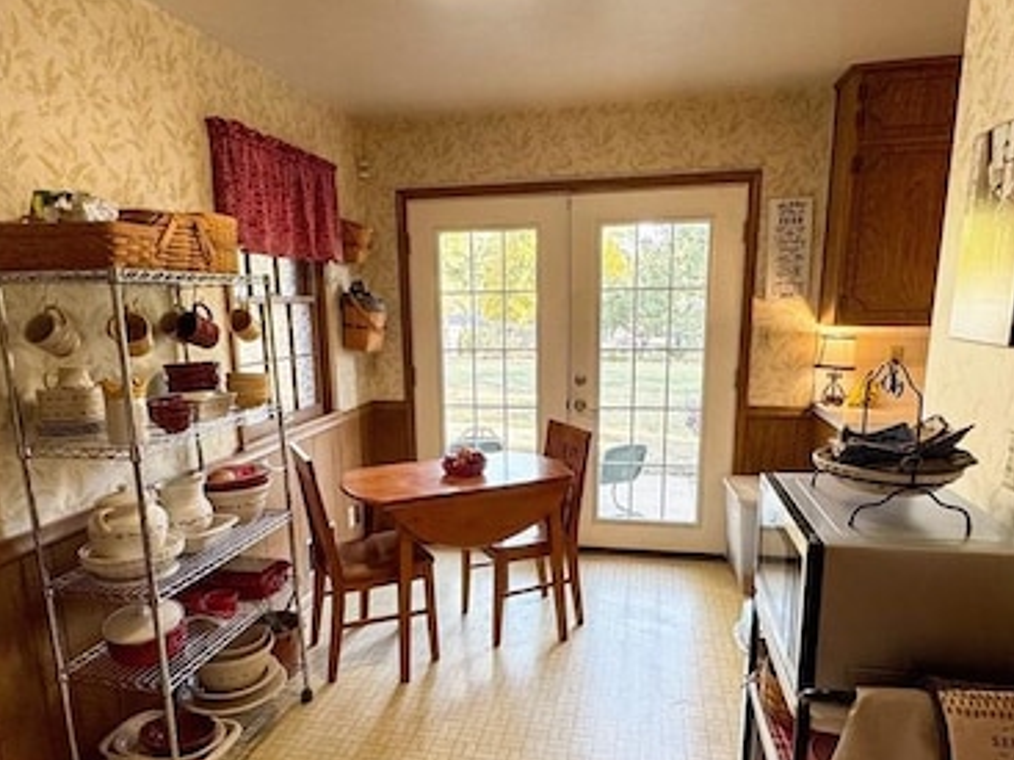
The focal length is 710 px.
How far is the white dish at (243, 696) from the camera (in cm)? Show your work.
Edges: (195, 708), (282, 664)
Real size ≈ 31.9 cm
Size in pixels = √((282 - 195)² + (708 - 664)²) = 97 px
Distance from the camera = focal length · real size / size in pixels = 710 · 31.9 / 97 = 233.5 cm
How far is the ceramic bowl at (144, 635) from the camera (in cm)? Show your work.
Edges: (101, 632), (186, 632)
Real size ≈ 23.5 cm
Size in pixels = 186 - 101 = 85 px
Distance from the camera = focal length · real size / size in pixels = 710 · 23.5 / 85 = 196.3 cm
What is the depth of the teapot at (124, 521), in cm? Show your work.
Edges: (87, 525), (170, 525)
Real size ≈ 22.1 cm
Size in pixels = 170 - 87 = 83 px
Distance from the camera = focal length · real size / size in pixels = 710 · 22.1 / 83 = 189.0 cm
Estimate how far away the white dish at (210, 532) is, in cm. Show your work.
Edges: (184, 543), (237, 519)
Real size ≈ 17.8 cm
Size in pixels = √((237 - 184)² + (543 - 519)²) = 58 px
Distance from the camera = focal length · real size / size in pixels = 710 · 17.8 / 58 = 217.9 cm
